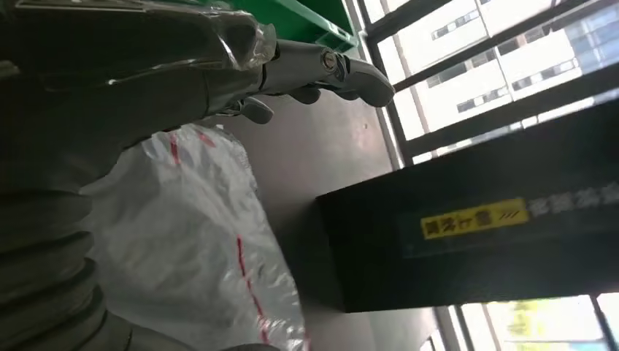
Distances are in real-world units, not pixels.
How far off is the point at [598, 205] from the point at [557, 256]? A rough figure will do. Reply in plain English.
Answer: The actual distance between the point at [557, 256] and the point at [598, 205] is close to 2 inches.
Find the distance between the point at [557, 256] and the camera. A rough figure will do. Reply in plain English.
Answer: The distance between the lens and the point at [557, 256] is 10 inches.
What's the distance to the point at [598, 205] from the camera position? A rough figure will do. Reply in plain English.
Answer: The depth of the point at [598, 205] is 9 inches.
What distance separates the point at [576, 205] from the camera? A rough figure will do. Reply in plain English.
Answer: The point at [576, 205] has a depth from the camera of 10 inches.
